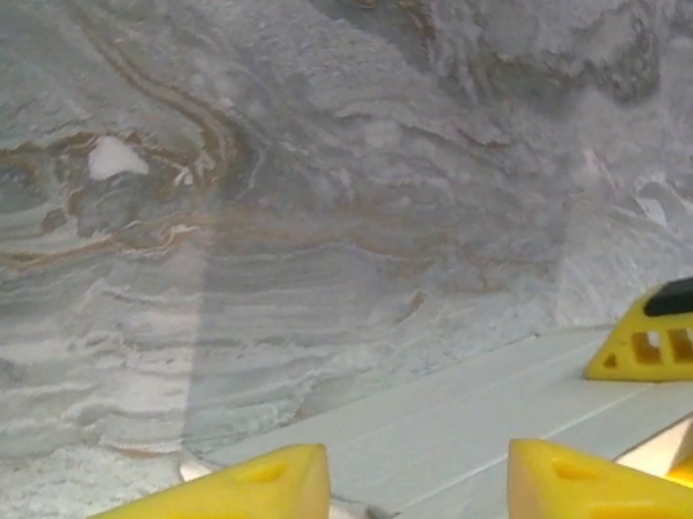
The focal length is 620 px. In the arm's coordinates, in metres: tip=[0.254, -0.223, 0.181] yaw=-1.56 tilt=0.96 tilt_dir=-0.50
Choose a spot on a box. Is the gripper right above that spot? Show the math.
Box: pixel (509, 422)
Where the gripper would land: (150, 471)
Offset right in the picture: about 0.074 m
Offset up in the picture: about 0.014 m
Picture right, in the arm's axes = (cos(yaw), sin(yaw)) = (cos(-1.56), sin(-1.56)) = (0.011, -1.000)
Picture up, in the arm's axes = (-sin(yaw), cos(yaw)) = (1.000, 0.011)
Move = offset right * picture right + offset up * picture up = 0.074 * (0.011, -1.000) + 0.014 * (1.000, 0.011) = (0.015, -0.074) m
Target = tip + move = (0.254, -0.223) + (0.015, -0.074) = (0.269, -0.297) m
Length of the move = sqrt(0.015^2 + (-0.074)^2) = 0.076 m
Lined up (within 0.02 m)? 0.076 >= 0.02, so no
